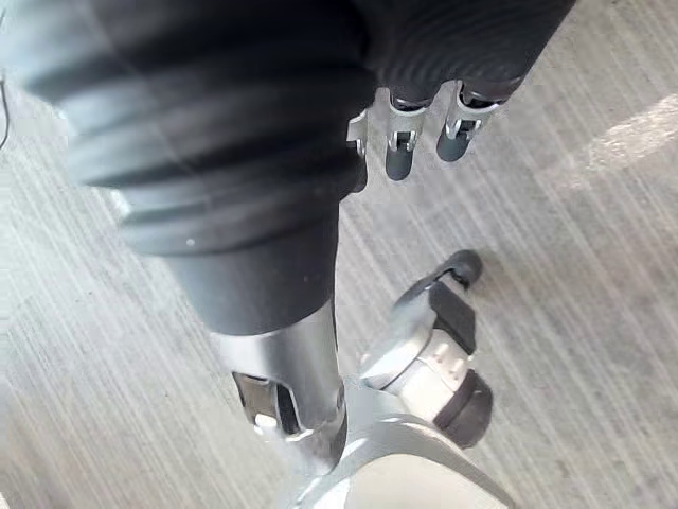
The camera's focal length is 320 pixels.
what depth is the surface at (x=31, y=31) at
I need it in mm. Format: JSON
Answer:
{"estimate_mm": 42}
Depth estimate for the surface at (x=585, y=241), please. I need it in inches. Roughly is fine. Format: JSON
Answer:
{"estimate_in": 20}
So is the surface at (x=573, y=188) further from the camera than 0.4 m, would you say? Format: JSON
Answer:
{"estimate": true}
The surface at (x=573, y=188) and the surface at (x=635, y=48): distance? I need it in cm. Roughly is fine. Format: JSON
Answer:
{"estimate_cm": 23}
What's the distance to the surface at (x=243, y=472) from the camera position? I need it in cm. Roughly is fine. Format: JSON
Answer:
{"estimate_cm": 71}
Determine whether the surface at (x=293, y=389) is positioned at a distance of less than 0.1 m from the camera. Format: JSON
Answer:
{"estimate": true}
